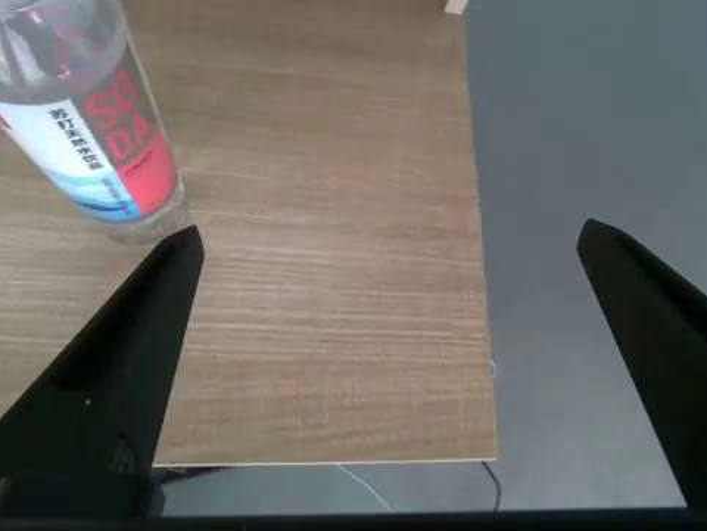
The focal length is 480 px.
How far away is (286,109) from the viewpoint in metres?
0.34

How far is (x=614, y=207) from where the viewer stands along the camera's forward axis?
126.4 cm

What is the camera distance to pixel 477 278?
33.1 centimetres

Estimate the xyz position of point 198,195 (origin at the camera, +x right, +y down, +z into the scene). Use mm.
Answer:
(-99, -45, 306)

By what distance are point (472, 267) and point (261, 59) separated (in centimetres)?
20.9

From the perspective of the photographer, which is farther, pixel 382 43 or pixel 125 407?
pixel 382 43

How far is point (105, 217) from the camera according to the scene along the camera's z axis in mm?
241

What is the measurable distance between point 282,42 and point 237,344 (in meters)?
0.22

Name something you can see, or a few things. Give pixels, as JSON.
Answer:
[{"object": "grey floor", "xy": [647, 133]}]

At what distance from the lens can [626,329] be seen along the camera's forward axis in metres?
0.10

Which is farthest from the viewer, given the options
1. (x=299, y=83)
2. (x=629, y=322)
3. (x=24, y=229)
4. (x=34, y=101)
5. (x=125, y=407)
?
(x=299, y=83)

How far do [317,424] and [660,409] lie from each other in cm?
22.1

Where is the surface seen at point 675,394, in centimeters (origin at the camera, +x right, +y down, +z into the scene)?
(5.7, 2.3, 8.4)

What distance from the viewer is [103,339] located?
84mm

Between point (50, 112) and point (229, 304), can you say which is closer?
point (50, 112)

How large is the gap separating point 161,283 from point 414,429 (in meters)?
0.23

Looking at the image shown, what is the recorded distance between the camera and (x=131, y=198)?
0.737ft

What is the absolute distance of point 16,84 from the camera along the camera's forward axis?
14.0cm
